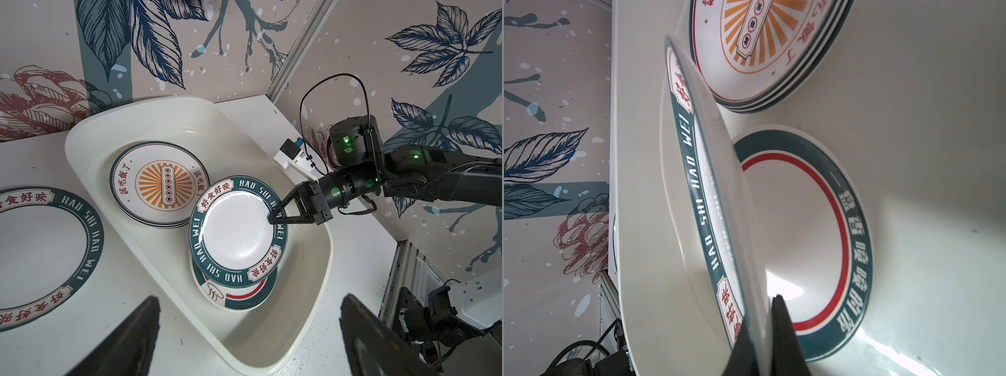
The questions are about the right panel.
In camera coordinates, the plastic bin near <954, 260> has a depth of 11 centimetres.
From the point at <724, 12> to the plastic bin near <954, 260> it is 26 centimetres.
distance from the point at <881, 58> to the point at <952, 342> is roughly 16 centimetres
The range from the camera to the point at <724, 12> is 21 centimetres.
The point at <633, 36> and the point at <952, 342> differ in depth, and the closer of them is the point at <952, 342>.
